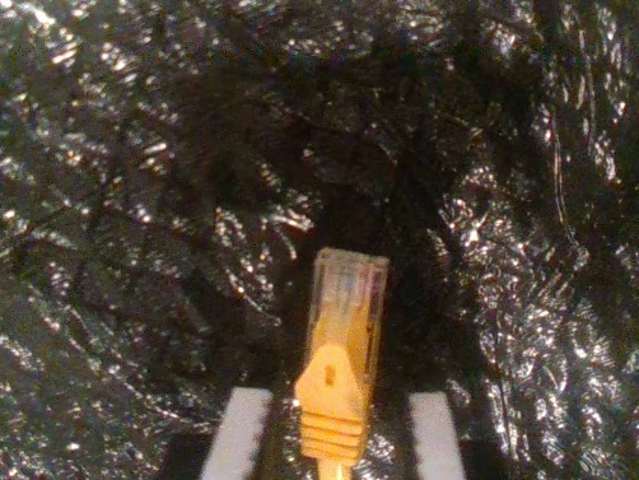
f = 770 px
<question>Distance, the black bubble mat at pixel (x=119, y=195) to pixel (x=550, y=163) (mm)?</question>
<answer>77 millimetres</answer>
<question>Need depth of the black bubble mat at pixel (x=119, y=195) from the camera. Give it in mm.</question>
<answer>134 millimetres</answer>
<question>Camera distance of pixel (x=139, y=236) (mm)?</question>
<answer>137 millimetres</answer>
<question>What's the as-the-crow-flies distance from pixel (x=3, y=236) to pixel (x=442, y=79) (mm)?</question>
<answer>79 millimetres</answer>
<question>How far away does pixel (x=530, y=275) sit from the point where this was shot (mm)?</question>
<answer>148 millimetres</answer>
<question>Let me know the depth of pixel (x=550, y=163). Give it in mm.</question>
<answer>141 millimetres</answer>
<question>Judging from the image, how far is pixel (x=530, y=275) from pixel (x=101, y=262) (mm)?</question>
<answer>79 millimetres</answer>
